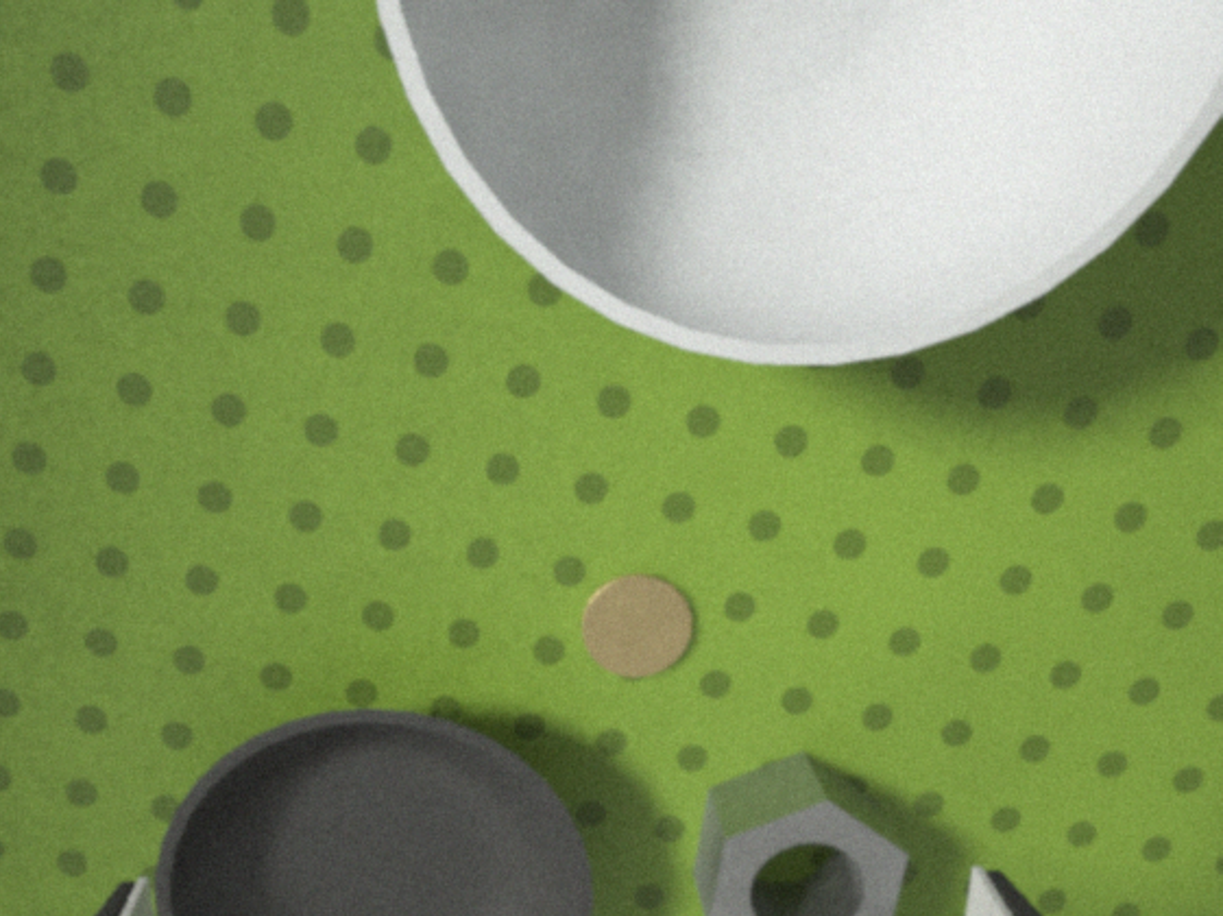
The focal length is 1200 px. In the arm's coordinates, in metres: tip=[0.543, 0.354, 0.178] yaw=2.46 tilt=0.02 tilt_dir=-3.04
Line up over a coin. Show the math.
Coin: pixel (635, 624)
Going straight down, the gripper lands at: (536, 613)
Error right in the image ≈ 0.020 m
Error up in the image ≈ -0.001 m
Image right, in the arm's axes = (cos(yaw), sin(yaw)) = (cos(2.46), sin(2.46)) = (-0.777, 0.630)
Image up, in the arm's axes = (-sin(yaw), cos(yaw)) = (-0.630, -0.777)
Move = error right · image right + error up · image up = 0.020 · (-0.777, 0.630) + (-0.001) · (-0.630, -0.777) = (-0.015, 0.013) m
Target = tip + move = (0.543, 0.354) + (-0.015, 0.013) = (0.528, 0.367) m
Distance to move = √((-0.015)² + 0.013²) = 0.01985 m
Lined up before moving (within 0.02 m)? 0.01985 < 0.02, so yes
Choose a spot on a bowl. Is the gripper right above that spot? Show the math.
Bowl: pixel (373, 886)
Going straight down, the gripper lands at: (536, 613)
Error right in the image ≈ -0.036 m
Error up in the image ≈ -0.063 m
Image right, in the arm's axes = (cos(yaw), sin(yaw)) = (cos(2.46), sin(2.46)) = (-0.777, 0.630)
Image up, in the arm's axes = (-sin(yaw), cos(yaw)) = (-0.630, -0.777)
Move = error right · image right + error up · image up = -0.036 · (-0.777, 0.630) + (-0.063) · (-0.630, -0.777) = (0.068, 0.026) m
Target = tip + move = (0.543, 0.354) + (0.068, 0.026) = (0.611, 0.380) m
Distance to move = √(0.068² + 0.026²) = 0.073 m
Lined up (within 0.02 m)? 0.073 ≥ 0.02, so no
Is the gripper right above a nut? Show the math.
Nut: pixel (809, 904)
Going straight down, the gripper lands at: (536, 613)
Error right in the image ≈ 0.059 m
Error up in the image ≈ -0.067 m
Image right, in the arm's axes = (cos(yaw), sin(yaw)) = (cos(2.46), sin(2.46)) = (-0.777, 0.630)
Image up, in the arm's axes = (-sin(yaw), cos(yaw)) = (-0.630, -0.777)
Move = error right · image right + error up · image up = 0.059 · (-0.777, 0.630) + (-0.067) · (-0.630, -0.777) = (-0.004, 0.089) m
Target = tip + move = (0.543, 0.354) + (-0.004, 0.089) = (0.539, 0.443) m
Distance to move = √((-0.004)² + 0.089²) = 0.089 m
Lined up (within 0.02 m)? 0.089 ≥ 0.02, so no
